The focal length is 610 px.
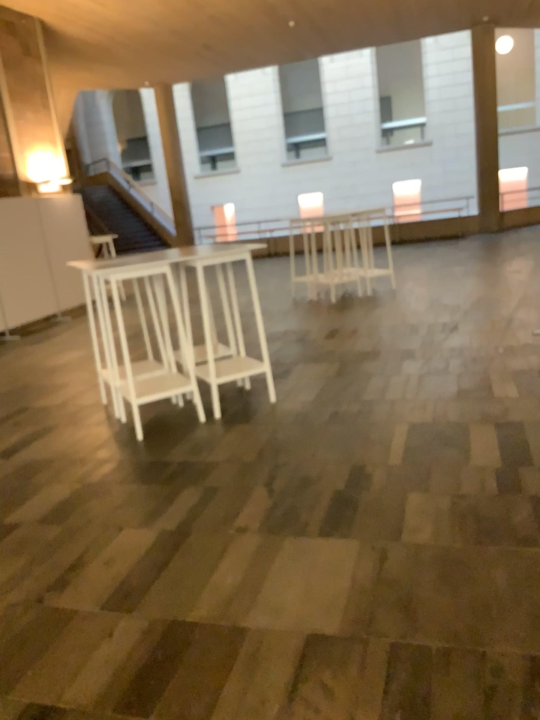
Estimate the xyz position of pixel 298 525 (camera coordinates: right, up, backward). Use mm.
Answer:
(136, -804, -2807)

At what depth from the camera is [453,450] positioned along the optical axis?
3.36 m

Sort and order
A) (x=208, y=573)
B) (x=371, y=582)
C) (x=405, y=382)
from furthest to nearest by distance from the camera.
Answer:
(x=405, y=382) > (x=208, y=573) > (x=371, y=582)

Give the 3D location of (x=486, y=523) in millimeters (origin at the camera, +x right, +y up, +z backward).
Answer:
(942, -740, -2627)

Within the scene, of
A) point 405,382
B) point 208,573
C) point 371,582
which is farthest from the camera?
point 405,382

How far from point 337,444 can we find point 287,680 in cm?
182

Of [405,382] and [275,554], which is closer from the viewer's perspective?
[275,554]

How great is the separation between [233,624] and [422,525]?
954mm

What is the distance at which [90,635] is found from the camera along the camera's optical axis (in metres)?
2.23

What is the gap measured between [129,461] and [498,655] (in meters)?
2.46

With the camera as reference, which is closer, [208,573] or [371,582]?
[371,582]

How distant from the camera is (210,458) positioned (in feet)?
12.1

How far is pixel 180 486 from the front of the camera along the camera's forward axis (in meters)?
3.35

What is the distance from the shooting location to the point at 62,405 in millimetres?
4965

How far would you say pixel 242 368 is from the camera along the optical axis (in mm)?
4578

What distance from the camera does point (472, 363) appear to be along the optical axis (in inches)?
187

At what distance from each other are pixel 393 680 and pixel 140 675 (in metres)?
0.82

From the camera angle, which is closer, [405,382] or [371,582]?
[371,582]

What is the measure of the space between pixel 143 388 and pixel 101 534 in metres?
1.65

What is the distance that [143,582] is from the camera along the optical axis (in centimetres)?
251

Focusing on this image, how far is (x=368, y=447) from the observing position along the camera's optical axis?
139 inches

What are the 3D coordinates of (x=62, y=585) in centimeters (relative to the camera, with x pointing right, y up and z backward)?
(-87, -98, -256)

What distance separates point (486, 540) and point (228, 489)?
1.34 metres
